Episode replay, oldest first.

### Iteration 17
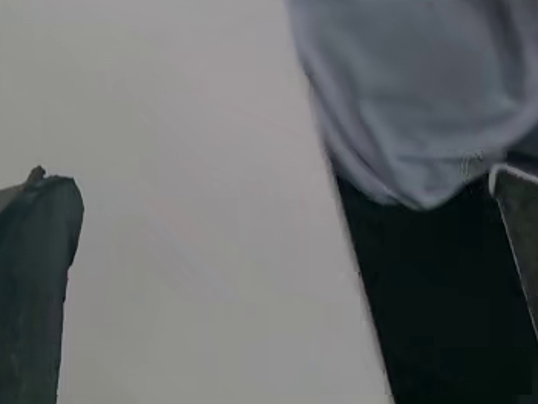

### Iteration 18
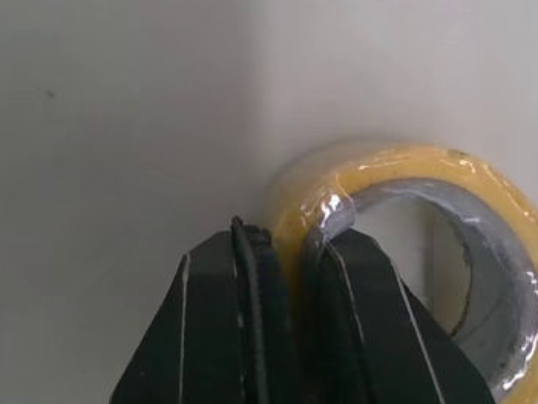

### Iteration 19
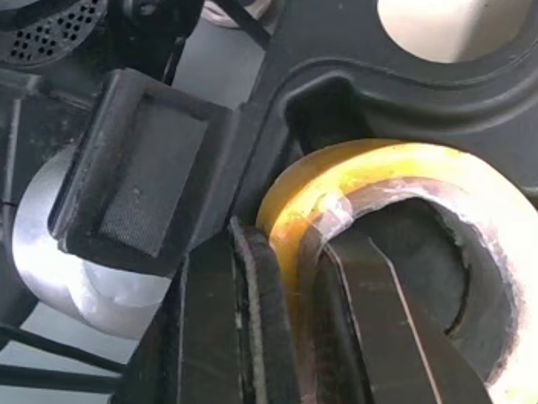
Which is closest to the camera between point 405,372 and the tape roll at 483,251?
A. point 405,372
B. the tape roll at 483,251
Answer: A
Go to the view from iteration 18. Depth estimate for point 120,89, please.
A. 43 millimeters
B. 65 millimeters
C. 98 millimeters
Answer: C
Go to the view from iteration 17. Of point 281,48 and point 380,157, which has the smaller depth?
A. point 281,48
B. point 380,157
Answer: A
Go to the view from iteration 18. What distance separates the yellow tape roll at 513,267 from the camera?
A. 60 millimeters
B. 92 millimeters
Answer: B
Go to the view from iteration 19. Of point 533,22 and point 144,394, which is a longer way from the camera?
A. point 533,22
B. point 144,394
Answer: A
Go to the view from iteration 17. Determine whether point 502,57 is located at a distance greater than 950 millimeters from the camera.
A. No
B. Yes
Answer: A
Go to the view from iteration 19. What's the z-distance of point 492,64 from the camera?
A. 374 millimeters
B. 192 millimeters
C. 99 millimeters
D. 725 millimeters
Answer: C
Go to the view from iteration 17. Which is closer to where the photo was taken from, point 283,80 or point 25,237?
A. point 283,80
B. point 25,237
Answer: B
